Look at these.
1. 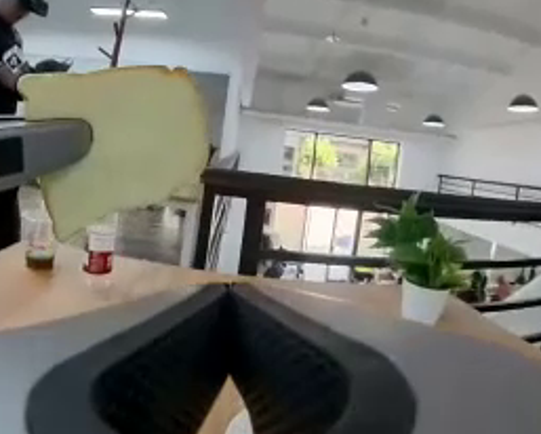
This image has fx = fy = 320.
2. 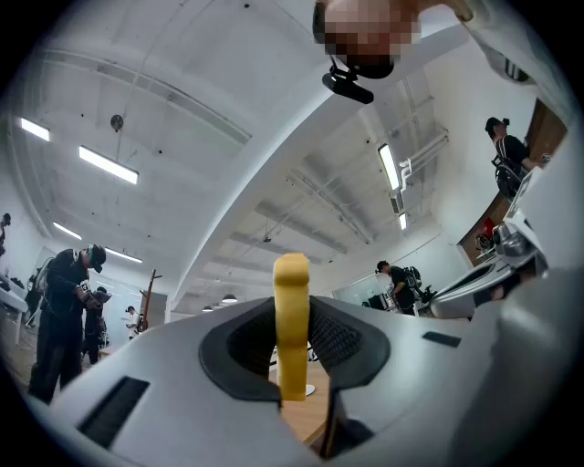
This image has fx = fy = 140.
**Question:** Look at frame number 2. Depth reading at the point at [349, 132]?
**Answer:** 2.03 metres

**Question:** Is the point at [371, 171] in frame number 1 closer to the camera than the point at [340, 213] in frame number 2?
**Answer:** no

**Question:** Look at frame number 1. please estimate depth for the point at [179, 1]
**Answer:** 4.59 metres

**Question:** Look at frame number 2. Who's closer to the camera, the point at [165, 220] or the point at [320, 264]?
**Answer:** the point at [165, 220]

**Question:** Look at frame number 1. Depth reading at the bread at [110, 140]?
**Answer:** 0.18 metres

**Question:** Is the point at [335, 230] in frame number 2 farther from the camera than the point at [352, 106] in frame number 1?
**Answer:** no

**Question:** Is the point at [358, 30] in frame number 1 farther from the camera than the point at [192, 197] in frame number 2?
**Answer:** yes

